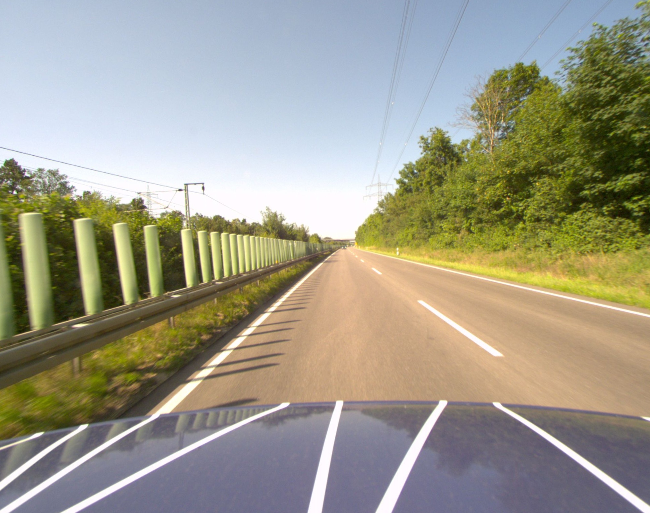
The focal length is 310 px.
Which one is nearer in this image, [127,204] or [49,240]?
[49,240]

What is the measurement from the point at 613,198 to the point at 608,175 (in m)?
1.61

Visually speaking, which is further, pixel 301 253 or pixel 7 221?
pixel 301 253

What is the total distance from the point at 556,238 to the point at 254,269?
1390 cm

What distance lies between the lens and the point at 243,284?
28.8 ft

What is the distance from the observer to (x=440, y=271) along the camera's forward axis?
16255 millimetres

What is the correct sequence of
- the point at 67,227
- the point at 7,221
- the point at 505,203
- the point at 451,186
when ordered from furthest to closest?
1. the point at 451,186
2. the point at 505,203
3. the point at 67,227
4. the point at 7,221

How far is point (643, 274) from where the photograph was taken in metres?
9.00

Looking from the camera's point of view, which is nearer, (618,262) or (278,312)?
(278,312)

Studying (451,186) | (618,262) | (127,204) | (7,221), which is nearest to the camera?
(7,221)

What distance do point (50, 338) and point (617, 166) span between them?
1601 centimetres

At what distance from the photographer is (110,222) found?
8759 mm

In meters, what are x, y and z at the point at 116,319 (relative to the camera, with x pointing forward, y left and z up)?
(4.47, 2.89, -0.88)

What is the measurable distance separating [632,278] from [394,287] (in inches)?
283

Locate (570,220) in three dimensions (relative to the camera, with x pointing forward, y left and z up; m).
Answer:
(13.35, -11.20, 1.65)

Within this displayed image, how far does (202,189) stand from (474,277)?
69.8ft

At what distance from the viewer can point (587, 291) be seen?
896 cm

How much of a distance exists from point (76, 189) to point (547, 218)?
5078cm

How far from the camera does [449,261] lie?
23071mm

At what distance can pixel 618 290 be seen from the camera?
8.84m

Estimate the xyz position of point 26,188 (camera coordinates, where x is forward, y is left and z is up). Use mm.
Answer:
(38071, 35284, 8086)

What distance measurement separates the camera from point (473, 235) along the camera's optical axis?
21.9m

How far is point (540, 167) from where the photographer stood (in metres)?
14.3
